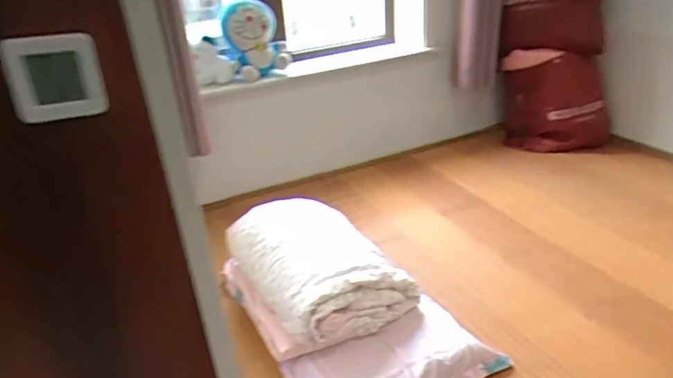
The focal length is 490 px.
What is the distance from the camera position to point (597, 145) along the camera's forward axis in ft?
8.24

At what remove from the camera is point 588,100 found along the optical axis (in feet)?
7.77

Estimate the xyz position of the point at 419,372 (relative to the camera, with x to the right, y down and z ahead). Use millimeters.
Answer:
(181, 403, 1071)

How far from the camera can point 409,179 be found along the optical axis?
2.27 metres

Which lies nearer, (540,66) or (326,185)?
(326,185)

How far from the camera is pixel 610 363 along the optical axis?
1181mm

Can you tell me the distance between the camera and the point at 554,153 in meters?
2.55

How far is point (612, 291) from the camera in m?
1.48

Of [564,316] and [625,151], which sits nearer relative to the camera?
[564,316]

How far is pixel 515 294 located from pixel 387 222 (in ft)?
1.91

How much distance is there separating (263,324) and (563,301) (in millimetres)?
853

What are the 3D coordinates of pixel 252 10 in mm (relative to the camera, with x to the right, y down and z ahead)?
(-412, -871, 2403)

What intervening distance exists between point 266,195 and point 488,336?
3.759ft

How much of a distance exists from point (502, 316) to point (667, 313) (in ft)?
1.49

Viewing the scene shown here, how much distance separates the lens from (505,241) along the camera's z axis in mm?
1744

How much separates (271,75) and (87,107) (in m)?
2.09

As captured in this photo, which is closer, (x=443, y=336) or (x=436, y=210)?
(x=443, y=336)

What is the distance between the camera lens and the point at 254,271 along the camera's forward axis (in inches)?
50.97

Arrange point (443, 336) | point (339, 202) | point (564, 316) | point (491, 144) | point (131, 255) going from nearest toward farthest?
point (131, 255) < point (443, 336) < point (564, 316) < point (339, 202) < point (491, 144)

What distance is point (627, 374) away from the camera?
1.15m

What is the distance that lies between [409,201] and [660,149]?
1272 mm

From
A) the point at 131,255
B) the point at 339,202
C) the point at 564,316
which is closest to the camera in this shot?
the point at 131,255

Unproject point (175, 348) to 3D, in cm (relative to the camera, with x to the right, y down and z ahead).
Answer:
(-13.9, 13.7, 41.2)
